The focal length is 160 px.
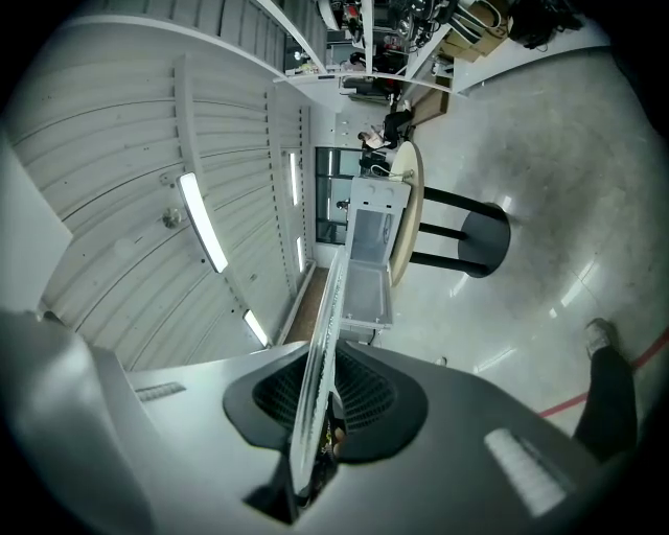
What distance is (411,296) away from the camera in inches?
96.33

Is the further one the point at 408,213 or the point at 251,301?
the point at 251,301

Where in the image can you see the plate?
(327,333)

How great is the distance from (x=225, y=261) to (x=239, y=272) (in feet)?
3.183

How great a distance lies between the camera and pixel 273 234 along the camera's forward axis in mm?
3907

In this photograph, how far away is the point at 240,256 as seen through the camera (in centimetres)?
280.2

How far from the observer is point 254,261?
3294mm

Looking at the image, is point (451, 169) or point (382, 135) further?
point (382, 135)

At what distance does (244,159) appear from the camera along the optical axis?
2246 millimetres

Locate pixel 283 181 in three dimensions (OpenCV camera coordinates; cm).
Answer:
(-121.3, -211.0, 354.0)

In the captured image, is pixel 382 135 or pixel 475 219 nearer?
pixel 475 219

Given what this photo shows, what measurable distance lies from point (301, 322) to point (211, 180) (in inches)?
182.54

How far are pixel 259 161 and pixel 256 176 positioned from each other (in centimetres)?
32.0

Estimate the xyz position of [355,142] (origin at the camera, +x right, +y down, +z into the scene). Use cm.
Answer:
(66.5, -360.9, 388.8)

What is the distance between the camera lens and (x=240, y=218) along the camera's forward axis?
8.493 feet

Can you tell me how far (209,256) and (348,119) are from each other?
480.6 centimetres

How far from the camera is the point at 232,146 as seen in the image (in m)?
1.902

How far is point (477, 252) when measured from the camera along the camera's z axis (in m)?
1.040
